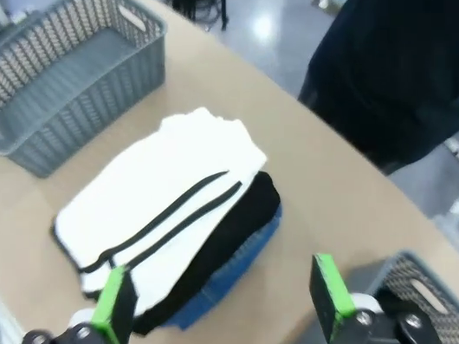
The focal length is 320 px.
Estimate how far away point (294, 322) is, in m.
0.422
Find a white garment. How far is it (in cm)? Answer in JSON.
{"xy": [197, 145], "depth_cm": 36.9}
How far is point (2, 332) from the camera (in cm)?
47.0
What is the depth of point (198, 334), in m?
0.403
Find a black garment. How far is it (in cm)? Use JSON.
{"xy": [415, 49], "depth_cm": 40.5}
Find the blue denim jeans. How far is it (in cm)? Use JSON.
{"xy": [226, 276], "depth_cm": 37.7}
